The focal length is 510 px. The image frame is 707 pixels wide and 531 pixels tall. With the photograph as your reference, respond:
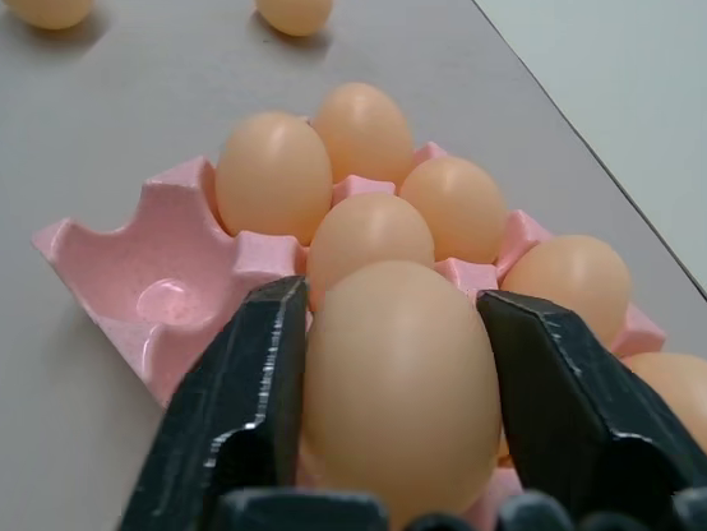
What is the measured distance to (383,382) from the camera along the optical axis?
80 millimetres

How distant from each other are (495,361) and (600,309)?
8.5 centimetres

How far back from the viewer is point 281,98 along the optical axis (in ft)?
0.808

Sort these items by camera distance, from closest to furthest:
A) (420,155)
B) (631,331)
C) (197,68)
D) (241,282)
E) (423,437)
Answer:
(423,437)
(241,282)
(631,331)
(420,155)
(197,68)

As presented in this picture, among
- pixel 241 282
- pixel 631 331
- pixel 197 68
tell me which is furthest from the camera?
pixel 197 68

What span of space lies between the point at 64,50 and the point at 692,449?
26.8 centimetres

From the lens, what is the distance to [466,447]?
0.266 feet

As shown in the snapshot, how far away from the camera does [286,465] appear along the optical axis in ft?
0.223

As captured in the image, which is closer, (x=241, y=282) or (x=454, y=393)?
(x=454, y=393)

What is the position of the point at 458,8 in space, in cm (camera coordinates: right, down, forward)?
(7.6, -18.5, 36.1)

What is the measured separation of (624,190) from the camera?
275mm

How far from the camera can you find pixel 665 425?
61 mm

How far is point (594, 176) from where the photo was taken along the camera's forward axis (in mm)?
274

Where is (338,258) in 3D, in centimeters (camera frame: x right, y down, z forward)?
(-0.4, -0.2, 14.2)

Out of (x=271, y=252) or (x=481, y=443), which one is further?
(x=271, y=252)

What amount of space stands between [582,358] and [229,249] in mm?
114

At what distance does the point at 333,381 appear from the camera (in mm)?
84

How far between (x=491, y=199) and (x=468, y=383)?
0.337 feet

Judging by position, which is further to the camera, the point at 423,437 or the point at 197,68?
the point at 197,68

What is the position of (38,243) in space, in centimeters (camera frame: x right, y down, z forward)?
(-8.4, -0.6, 13.5)

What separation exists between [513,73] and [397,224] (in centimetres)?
22.8

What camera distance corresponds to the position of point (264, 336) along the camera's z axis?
0.238ft
